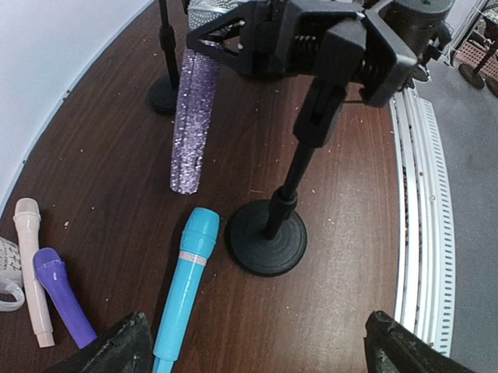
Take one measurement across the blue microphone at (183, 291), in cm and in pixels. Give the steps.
Physical size ≈ 3.5 cm
Opposite edges: (169, 288), (197, 295)
Size in the image = sqrt((197 - 169)^2 + (295 - 288)^2) = 29 px
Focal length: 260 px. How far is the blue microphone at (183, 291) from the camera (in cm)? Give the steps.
Distance from the camera = focal length * physical size / size in the image = 260 * 3.5 / 29 = 31.4 cm
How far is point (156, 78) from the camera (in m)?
0.48
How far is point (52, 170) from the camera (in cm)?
37.9
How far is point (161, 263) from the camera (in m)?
0.34
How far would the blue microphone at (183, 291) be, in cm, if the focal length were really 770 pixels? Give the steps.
Distance from the camera = focal length * physical size / size in the image = 770 * 3.5 / 29 = 92.9 cm
